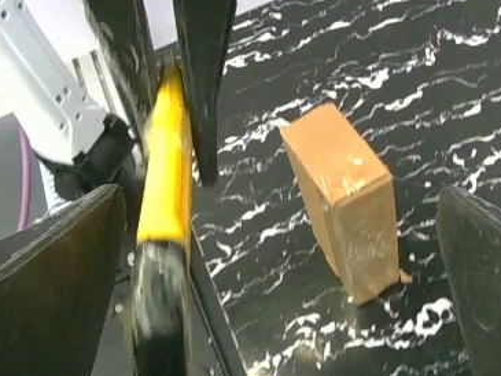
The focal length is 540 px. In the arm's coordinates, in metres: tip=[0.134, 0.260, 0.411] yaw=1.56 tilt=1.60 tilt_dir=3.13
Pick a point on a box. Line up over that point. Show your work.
Box: pixel (345, 183)
Going straight down, the gripper lands: below the image
Gap right in the image ≈ 0.009 m
Gap up in the image ≈ 0.152 m
Image right, in the arm's axes = (cos(yaw), sin(yaw)) = (cos(1.56), sin(1.56)) = (0.011, 1.000)
Image up, in the arm's axes = (-sin(yaw), cos(yaw)) = (-1.000, 0.011)
Move = gap right × image right + gap up × image up = 0.009 × (0.011, 1.000) + 0.152 × (-1.000, 0.011) = (-0.152, 0.011) m
New position = tip + move = (0.134, 0.260) + (-0.152, 0.011) = (-0.018, 0.271) m
Distance to move = √((-0.152)² + 0.011²) = 0.152 m
Already lined up (within 0.02 m)? 0.152 ≥ 0.02, so no
